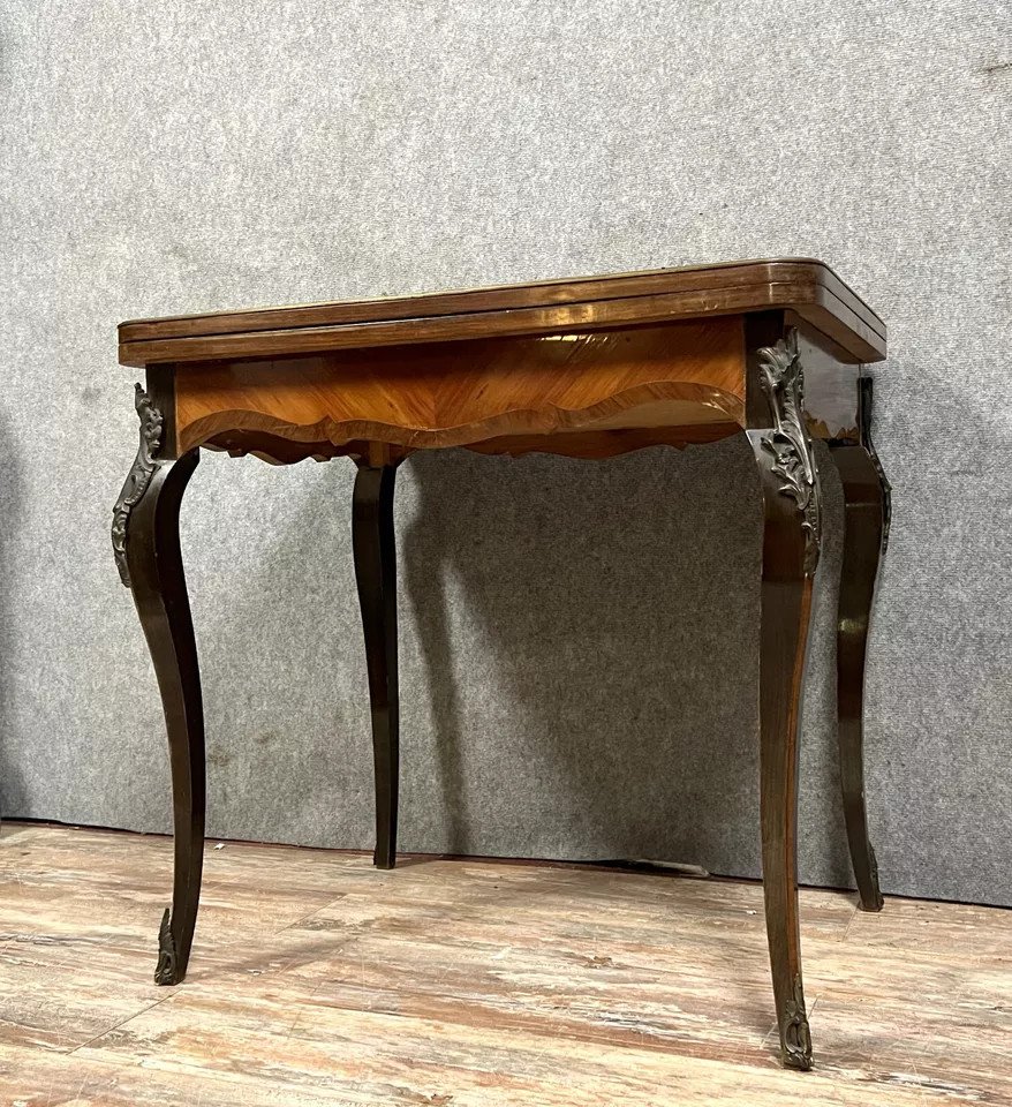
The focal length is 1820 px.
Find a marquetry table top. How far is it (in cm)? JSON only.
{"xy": [522, 310], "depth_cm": 187.9}
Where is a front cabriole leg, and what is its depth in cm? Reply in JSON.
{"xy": [783, 664], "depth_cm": 183.6}
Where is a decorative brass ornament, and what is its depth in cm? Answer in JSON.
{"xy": [791, 438], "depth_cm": 180.5}
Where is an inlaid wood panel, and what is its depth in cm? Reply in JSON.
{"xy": [475, 391], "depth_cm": 195.0}
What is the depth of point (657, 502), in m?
2.506
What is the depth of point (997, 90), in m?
2.307
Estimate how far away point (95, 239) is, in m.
2.920
